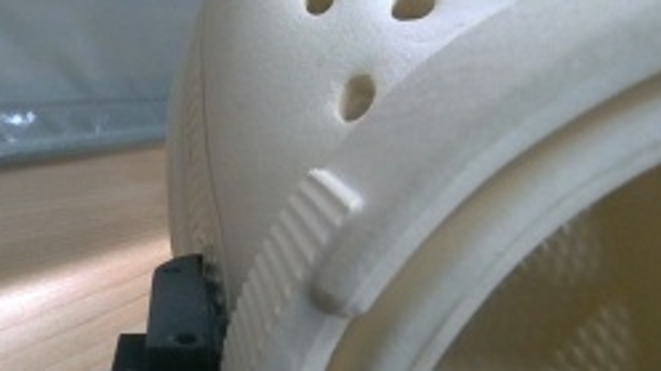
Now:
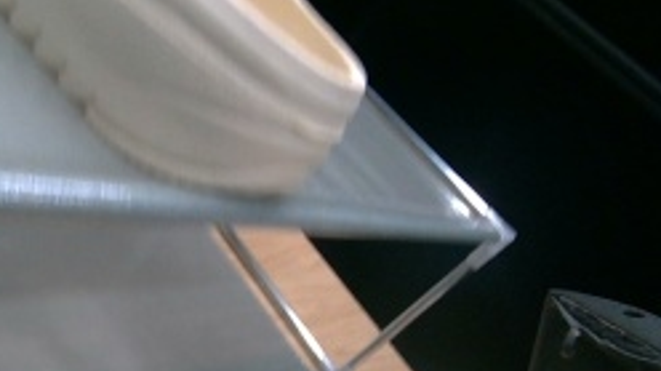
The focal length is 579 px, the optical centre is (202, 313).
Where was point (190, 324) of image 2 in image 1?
[161, 21]
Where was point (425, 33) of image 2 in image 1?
out of view
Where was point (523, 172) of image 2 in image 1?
out of view
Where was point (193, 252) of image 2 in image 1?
out of view
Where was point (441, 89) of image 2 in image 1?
out of view
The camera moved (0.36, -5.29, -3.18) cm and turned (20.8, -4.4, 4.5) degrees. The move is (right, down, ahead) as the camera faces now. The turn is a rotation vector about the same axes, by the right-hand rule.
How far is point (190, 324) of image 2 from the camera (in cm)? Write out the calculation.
Match in image 1: (161, 21)
Lens distortion: small
Without the rotation = (161, 21) rotated by (-20.8, 4.4, -4.5) degrees = (195, 255)
Shift in y = 255 - 324 = -69 px
Pixels from centre = 255 - 313 = -58 px
Depth = (focal length × move down - pixels from centre × move ahead) / shift = (579 × (-5.29) - (-58) × (-3.18)) / (-69) = (-3062.91 - 184.44) / (-69) = -3247.35 / (-69) = 47.1 cm
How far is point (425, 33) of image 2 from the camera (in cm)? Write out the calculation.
Match in image 1: out of view, so can't triangulate
Estimated depth ≈ 119.1 cm
